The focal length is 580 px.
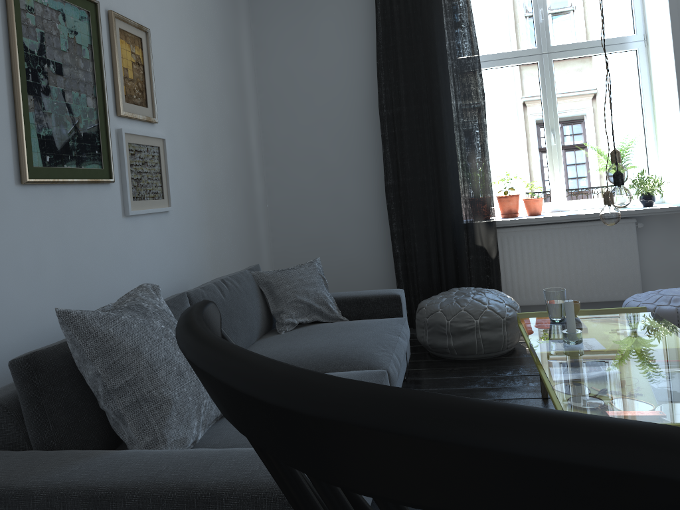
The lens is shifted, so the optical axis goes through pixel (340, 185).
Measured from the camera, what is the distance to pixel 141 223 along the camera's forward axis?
284 cm

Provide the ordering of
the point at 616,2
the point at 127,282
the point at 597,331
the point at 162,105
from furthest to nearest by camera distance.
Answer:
the point at 597,331 → the point at 616,2 → the point at 162,105 → the point at 127,282

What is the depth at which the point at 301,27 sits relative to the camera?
471cm

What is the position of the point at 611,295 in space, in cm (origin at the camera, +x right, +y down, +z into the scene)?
(199, 80, 428)

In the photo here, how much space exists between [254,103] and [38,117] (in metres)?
2.57

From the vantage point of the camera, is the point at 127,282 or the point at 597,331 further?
the point at 597,331

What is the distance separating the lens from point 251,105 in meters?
4.61

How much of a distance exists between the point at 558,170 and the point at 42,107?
153 inches

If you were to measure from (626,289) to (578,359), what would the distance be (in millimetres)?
4694

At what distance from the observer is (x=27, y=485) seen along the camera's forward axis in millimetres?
1320

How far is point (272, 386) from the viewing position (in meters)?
0.23

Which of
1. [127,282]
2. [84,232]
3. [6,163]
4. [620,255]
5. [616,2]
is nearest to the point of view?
[6,163]

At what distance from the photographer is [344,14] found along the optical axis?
464 centimetres

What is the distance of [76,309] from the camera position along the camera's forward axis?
231cm

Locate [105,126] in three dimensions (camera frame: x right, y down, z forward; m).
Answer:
(-1.04, -0.26, 2.61)

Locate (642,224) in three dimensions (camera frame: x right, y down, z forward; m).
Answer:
(2.20, 0.29, 4.26)

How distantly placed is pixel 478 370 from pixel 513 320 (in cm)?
41

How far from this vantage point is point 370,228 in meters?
4.60

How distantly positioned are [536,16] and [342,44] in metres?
1.62

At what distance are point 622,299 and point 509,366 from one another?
1446 millimetres

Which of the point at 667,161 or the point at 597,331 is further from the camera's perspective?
the point at 597,331

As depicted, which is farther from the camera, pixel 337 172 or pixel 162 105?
pixel 337 172

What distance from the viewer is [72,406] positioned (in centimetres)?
163
